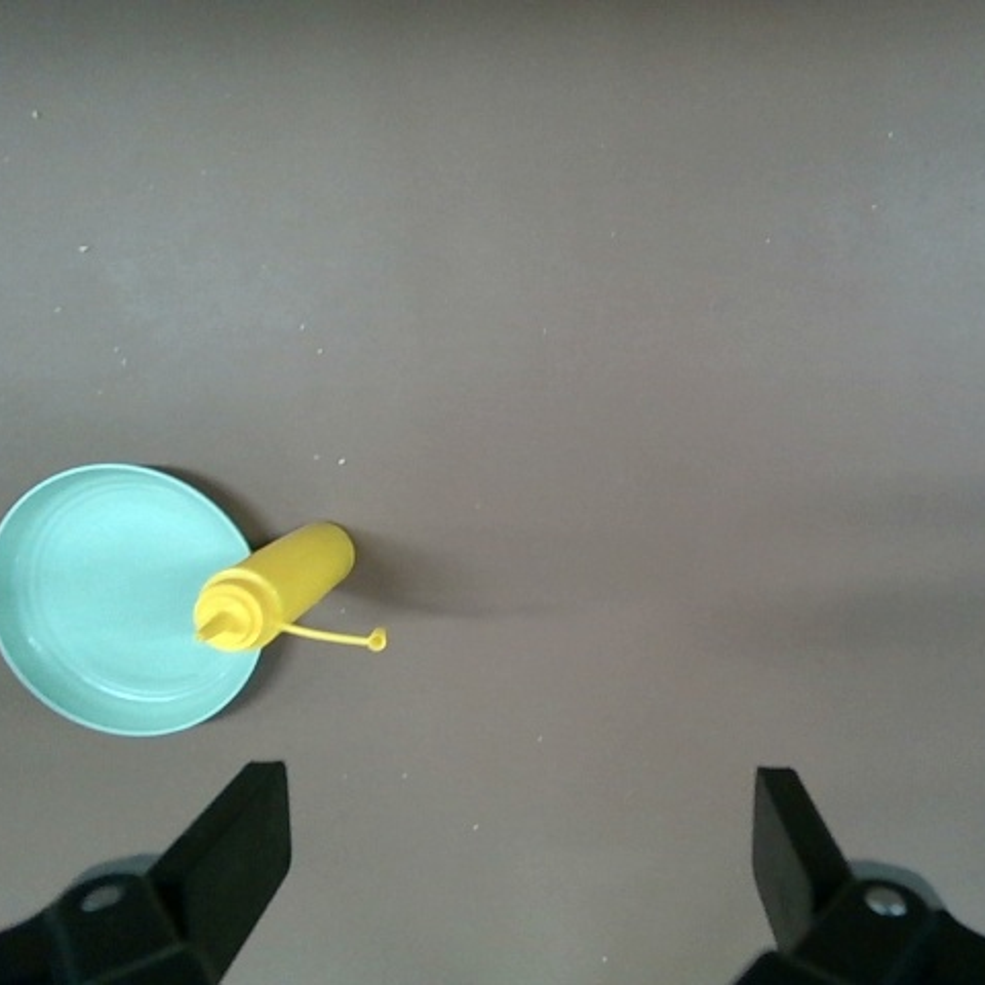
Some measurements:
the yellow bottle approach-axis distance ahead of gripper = 26 cm
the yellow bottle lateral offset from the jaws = 16 cm to the left
